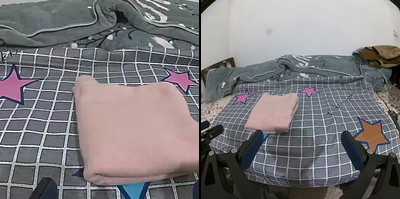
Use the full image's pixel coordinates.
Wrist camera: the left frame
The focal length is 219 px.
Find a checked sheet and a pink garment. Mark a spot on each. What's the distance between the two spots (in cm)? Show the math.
Checked sheet: pixel (15, 161), depth ≈ 32.4 cm
Pink garment: pixel (139, 133), depth ≈ 32.3 cm
Offset in the image plane ≈ 20.8 cm
Depth offset = 32.4 − 32.3 = 0.1 cm
Total distance = √(offset in the image plane² + depth offset²) = √(20.8² + 0.1²) = 20.8 cm
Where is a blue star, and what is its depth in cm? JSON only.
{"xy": [134, 193], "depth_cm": 30.8}
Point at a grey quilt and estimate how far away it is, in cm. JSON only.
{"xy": [57, 30], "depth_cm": 59.2}
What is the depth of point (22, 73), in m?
0.560
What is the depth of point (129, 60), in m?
0.630
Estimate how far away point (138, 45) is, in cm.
62.1
